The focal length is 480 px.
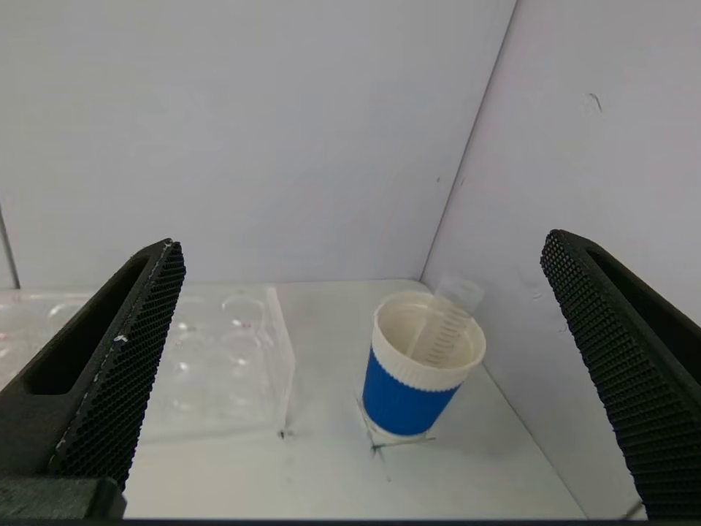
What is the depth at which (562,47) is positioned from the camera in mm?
350

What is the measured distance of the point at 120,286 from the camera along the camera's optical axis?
0.101 meters

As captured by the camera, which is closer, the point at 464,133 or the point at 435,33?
the point at 435,33

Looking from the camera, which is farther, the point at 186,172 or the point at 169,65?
the point at 186,172

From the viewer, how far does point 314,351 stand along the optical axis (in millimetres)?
411

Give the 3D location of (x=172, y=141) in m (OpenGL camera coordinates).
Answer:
(-0.142, 0.096, -0.371)

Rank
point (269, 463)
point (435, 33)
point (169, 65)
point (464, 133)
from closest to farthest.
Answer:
point (269, 463), point (169, 65), point (435, 33), point (464, 133)

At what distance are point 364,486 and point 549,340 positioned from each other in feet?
0.575

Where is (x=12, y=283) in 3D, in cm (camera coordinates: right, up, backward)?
(-29.6, -1.8, -39.8)

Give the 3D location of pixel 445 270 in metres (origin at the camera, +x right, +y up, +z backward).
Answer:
(0.097, -0.008, -0.499)

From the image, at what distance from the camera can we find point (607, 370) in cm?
9.9

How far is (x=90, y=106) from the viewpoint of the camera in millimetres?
338

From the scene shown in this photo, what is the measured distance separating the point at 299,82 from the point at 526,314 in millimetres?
260

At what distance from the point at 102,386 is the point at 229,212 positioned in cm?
35.8

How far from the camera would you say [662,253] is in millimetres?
284

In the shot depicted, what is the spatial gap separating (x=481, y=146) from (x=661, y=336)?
1.217ft

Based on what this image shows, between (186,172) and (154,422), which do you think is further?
(186,172)

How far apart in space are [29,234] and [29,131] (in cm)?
9.1

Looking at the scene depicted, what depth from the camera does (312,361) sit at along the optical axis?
0.400 metres

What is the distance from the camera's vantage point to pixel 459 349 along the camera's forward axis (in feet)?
1.068

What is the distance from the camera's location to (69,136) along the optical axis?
1.131ft

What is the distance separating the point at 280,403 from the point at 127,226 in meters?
0.203

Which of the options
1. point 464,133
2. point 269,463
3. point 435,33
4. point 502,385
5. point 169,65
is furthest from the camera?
point 464,133
